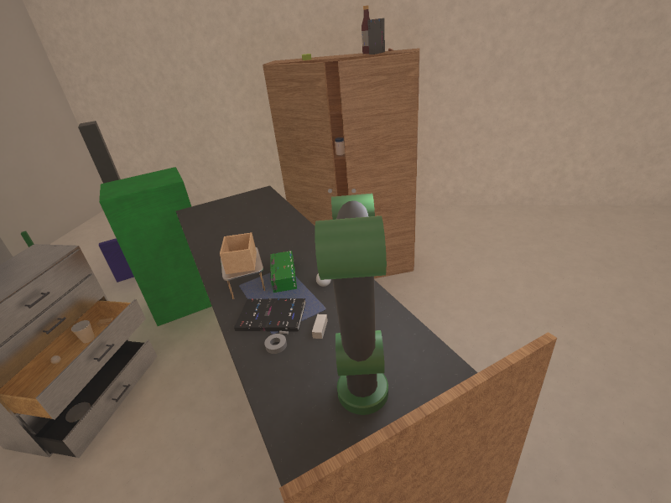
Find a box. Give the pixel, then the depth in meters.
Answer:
(283,272), 1.408 meters

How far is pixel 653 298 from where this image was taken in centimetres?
225.8

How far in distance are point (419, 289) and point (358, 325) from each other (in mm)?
1865

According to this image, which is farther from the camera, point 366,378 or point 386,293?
point 386,293

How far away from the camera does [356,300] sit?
688 mm

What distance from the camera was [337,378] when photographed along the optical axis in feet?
3.419

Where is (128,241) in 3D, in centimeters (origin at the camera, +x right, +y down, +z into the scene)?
(-118.7, -6.0, 213.6)

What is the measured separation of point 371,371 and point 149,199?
5.759 feet

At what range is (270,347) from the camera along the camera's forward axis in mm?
1140

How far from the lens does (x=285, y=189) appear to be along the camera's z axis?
2.563m

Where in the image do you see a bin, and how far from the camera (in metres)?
(238, 257), 1.320 metres

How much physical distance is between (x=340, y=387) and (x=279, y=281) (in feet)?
1.705

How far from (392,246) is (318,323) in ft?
4.809

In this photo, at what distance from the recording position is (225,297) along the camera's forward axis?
1.407 m

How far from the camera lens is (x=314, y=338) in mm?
1182

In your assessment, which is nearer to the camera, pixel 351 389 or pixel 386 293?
pixel 351 389

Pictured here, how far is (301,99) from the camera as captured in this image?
2.121 metres

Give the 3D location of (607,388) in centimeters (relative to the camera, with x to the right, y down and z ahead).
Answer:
(130.2, 65.6, 178.0)

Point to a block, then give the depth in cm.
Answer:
(319, 326), 118.6 cm

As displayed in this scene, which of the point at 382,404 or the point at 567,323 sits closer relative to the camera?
the point at 382,404
